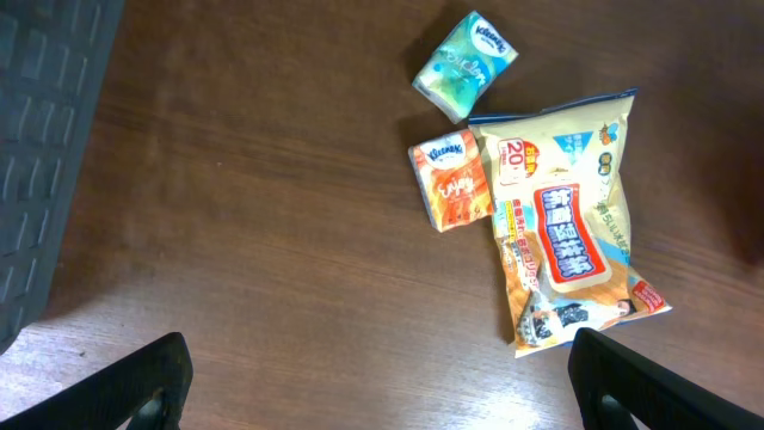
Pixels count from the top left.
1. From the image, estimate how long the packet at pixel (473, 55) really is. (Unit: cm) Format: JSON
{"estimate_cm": 7.6}
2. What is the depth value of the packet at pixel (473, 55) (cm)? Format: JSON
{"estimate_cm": 31.4}
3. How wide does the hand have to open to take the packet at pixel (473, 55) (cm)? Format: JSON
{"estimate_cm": 5.2}
